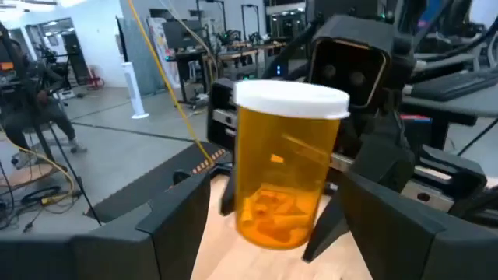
Measure the sideways offset of the white cap @ [284, 98] from the jaws. Answer in cm.
Answer:
0.2 centimetres to the right
How far must the arm move sideways so the gripper is aligned with the orange medicine bottle @ [291, 113]? Answer in cm.
Answer:
0.4 centimetres to the right
In the wrist image, what vertical offset does the orange medicine bottle @ [291, 113] have from the end effector's pointing axis? Answer in cm.
Answer:
3.5 centimetres up
How far does the camera sit from the orange medicine bottle @ [291, 113]? Answer in cm.
Answer:
around 8.9 centimetres
